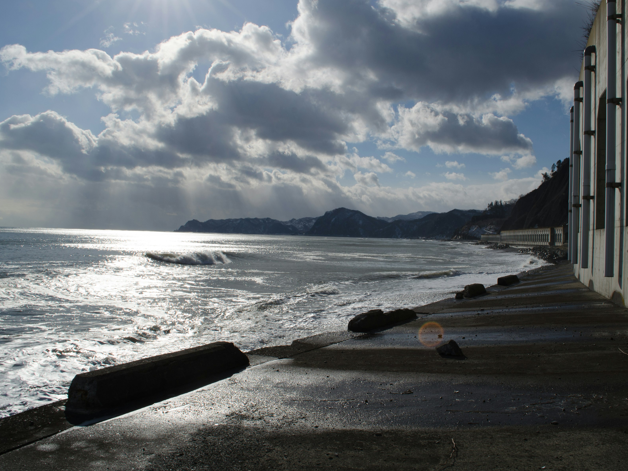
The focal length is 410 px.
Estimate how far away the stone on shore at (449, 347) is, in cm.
562.9
